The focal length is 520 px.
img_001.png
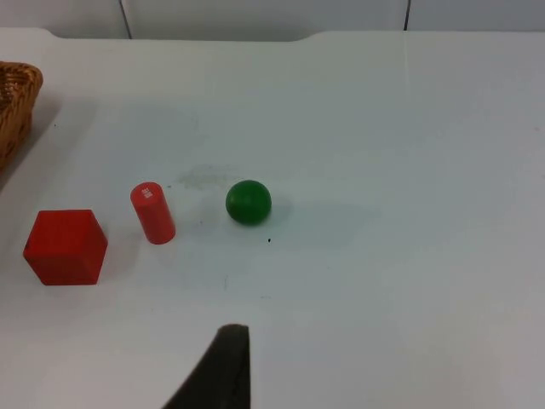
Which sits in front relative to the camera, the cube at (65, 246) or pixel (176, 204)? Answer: cube at (65, 246)
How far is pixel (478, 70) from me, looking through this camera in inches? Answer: 26.3
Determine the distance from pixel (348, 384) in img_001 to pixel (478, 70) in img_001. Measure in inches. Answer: 18.1
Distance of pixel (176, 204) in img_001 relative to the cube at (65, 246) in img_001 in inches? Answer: 5.0
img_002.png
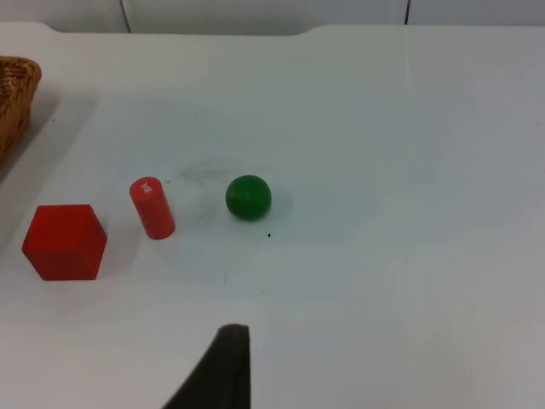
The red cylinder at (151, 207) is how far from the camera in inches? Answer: 18.5
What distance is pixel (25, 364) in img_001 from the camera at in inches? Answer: 16.9
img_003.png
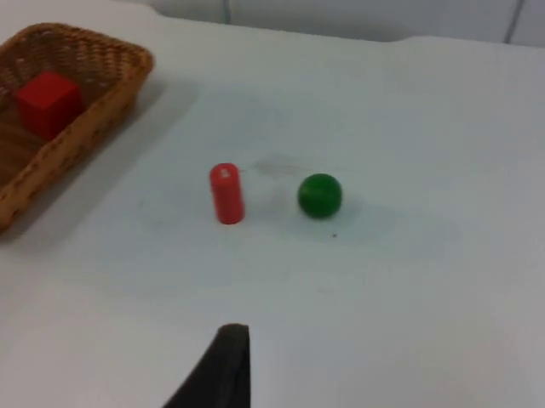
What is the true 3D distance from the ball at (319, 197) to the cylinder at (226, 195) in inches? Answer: 3.5
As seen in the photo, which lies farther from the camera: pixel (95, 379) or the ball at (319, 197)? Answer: ball at (319, 197)
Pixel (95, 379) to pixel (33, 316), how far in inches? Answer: 3.5
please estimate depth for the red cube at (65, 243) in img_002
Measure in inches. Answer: 17.4
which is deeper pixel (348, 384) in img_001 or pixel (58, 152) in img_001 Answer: pixel (58, 152) in img_001
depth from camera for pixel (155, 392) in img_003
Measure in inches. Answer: 16.1
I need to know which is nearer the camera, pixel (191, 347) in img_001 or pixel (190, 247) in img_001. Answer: pixel (191, 347) in img_001
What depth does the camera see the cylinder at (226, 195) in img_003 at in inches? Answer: 19.2
